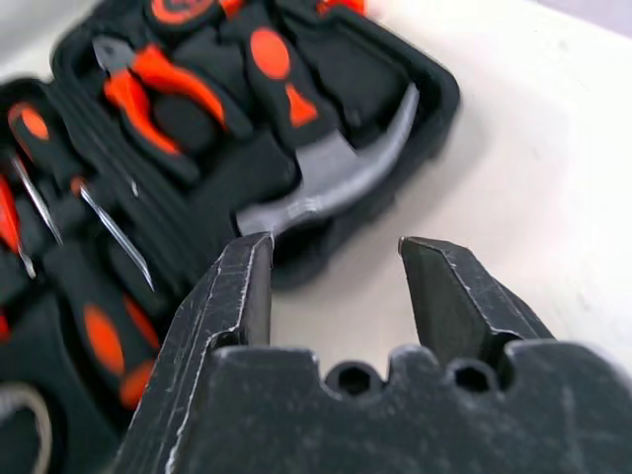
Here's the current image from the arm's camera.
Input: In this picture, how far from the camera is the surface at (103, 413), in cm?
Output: That's 15.6 centimeters.
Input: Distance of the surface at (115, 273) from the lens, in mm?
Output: 191 millimeters or so.
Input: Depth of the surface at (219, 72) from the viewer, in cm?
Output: Roughly 21.7 centimeters.
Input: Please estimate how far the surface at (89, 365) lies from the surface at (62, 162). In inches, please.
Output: It comes to 4.8 inches.
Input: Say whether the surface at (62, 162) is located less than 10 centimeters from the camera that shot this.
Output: No.
